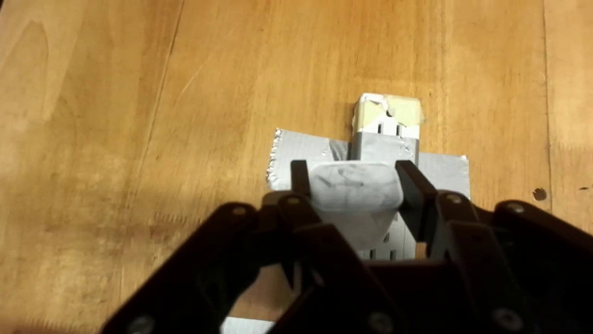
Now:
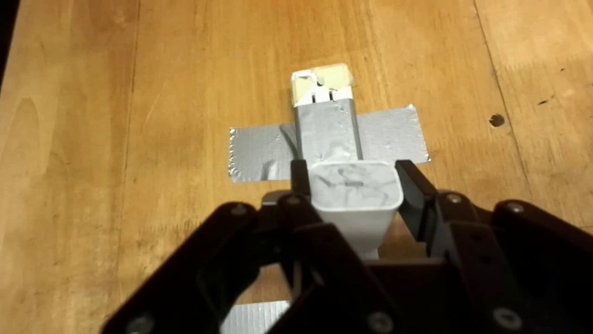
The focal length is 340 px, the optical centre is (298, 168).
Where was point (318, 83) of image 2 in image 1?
[388, 113]
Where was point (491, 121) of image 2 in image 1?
[534, 194]
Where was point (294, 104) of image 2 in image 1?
[359, 128]
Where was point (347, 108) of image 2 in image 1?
[413, 149]
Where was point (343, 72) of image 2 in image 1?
[416, 108]
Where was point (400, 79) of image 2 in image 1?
[460, 127]
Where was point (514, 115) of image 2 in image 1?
[556, 193]
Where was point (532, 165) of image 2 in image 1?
hidden
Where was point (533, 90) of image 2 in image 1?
[578, 174]
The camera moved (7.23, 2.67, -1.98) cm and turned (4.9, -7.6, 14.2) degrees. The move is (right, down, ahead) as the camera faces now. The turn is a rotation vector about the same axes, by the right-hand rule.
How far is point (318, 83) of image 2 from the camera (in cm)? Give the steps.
Same point in image 1: (388, 113)
Lens distortion: small
Without the rotation = (388, 113) rotated by (-4.9, 7.6, -14.2) degrees = (423, 114)
Disparity in x = 423 − 318 = 105 px
Pixels from centre = 423 − 298 = 125 px
Depth = (focal length × move right − pixels from centre × move ahead) ÷ disparity = (340 × 7.23 − 125 × (-1.98)) ÷ 105 = (2458.2 − (-247.5)) ÷ 105 = 2705.7 ÷ 105 = 25.8 cm
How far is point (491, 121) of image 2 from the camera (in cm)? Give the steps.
Same point in image 1: (534, 194)
Lens distortion: small
Without the rotation = (534, 194) rotated by (-4.9, 7.6, -14.2) degrees = (611, 156)
Disparity in x = 611 − 491 = 120 px
Pixels from centre = 611 − 298 = 313 px
Depth = (focal length × move right − pixels from centre × move ahead) ÷ disparity = (340 × 7.23 − 313 × (-1.98)) ÷ 120 = (2458.2 − (-619.74)) ÷ 120 = 3077.94 ÷ 120 = 25.6 cm
